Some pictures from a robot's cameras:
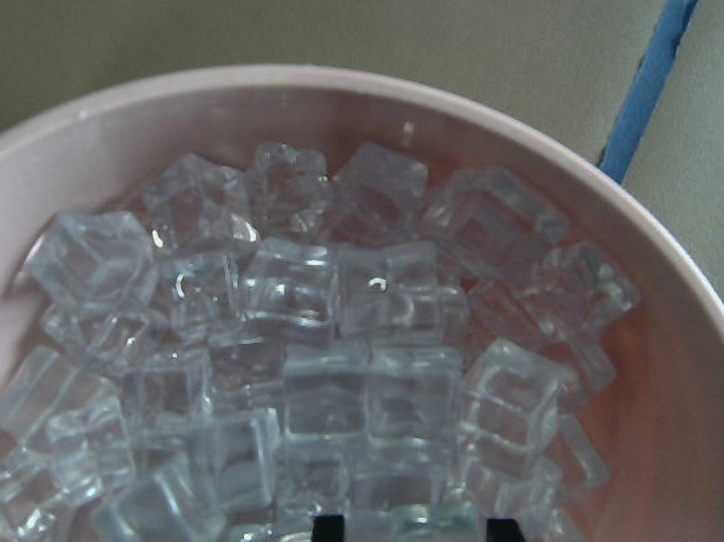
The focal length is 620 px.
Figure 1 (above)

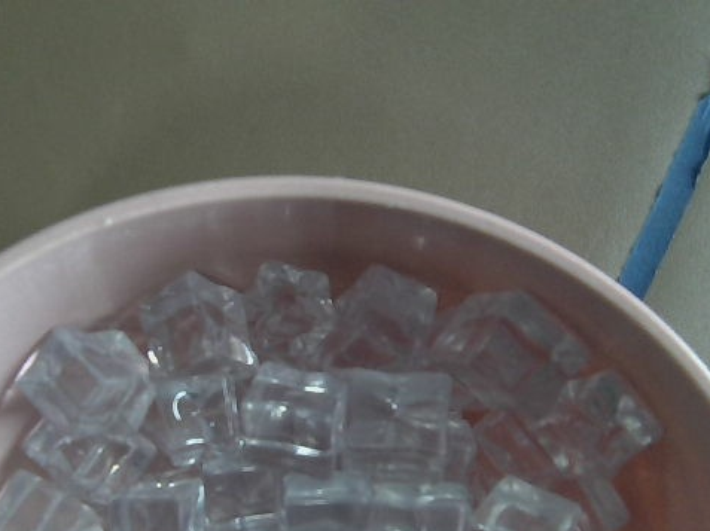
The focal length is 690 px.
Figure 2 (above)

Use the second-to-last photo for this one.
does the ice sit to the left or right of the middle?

Left.

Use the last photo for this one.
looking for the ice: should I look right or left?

Left.

